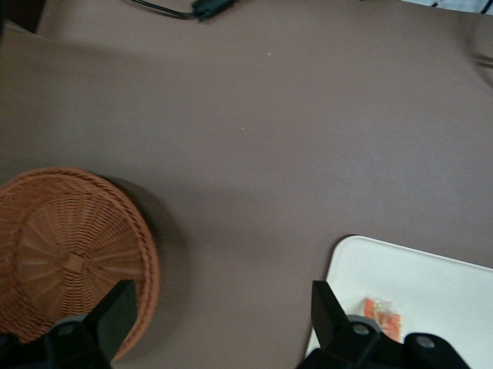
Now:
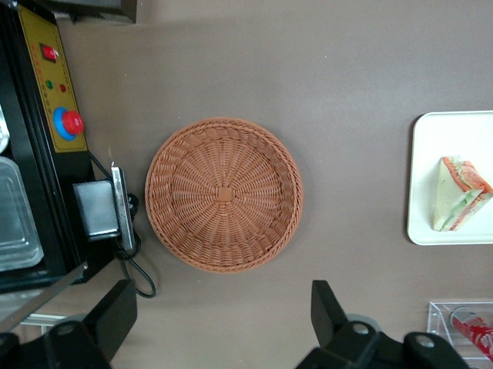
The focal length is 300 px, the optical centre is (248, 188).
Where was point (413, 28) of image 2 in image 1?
[359, 124]
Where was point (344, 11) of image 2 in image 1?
[278, 81]
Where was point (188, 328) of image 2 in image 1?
out of view
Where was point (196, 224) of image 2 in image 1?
[34, 290]
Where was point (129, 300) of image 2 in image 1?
on the gripper
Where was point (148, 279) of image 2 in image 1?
out of view
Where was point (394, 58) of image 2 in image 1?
[329, 154]
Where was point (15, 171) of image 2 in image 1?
out of view
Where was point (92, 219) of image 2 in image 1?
out of view
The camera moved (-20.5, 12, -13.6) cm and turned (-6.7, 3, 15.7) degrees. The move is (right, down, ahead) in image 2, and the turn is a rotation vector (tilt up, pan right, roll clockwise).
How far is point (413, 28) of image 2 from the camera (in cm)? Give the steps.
Match in image 1: (359, 124)
Lens distortion: small
Corrected for the turn = (359, 124) rotated by (6.7, -3, -15.7) degrees = (319, 61)
Disparity in x = 319 - 413 = -94 px
Pixels from centre = 319 - 248 = 71 px
Depth = (focal length × move right - pixels from centre × move ahead) / disparity = (300 × (-20.5) - 71 × (-13.6)) / (-94) = (-6150 - (-965.6)) / (-94) = -5184.4 / (-94) = 55.2 cm
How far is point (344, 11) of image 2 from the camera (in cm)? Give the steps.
Match in image 1: (278, 81)
Lens distortion: small
Corrected for the turn = (278, 81) rotated by (6.7, -3, -15.7) degrees = (227, 38)
Disparity in x = 227 - 344 = -117 px
Pixels from centre = 227 - 248 = -21 px
Depth = (focal length × move right - pixels from centre × move ahead) / disparity = (300 × (-20.5) - (-21) × (-13.6)) / (-117) = (-6150 - 285.6) / (-117) = -6435.6 / (-117) = 55.0 cm
